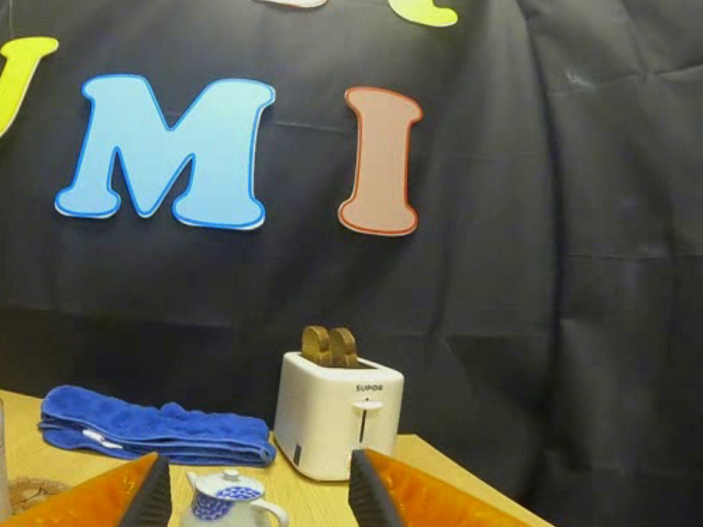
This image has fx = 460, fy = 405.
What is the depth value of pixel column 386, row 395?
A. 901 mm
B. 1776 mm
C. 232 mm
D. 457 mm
D.
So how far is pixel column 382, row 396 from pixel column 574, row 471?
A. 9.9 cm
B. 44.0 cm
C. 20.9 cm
B.
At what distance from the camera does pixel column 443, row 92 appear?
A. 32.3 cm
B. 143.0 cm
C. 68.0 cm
C.
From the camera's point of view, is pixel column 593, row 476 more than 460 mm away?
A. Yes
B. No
A.
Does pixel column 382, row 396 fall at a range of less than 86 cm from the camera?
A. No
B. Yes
B.
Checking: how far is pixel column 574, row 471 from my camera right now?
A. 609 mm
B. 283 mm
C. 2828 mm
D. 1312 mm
A.
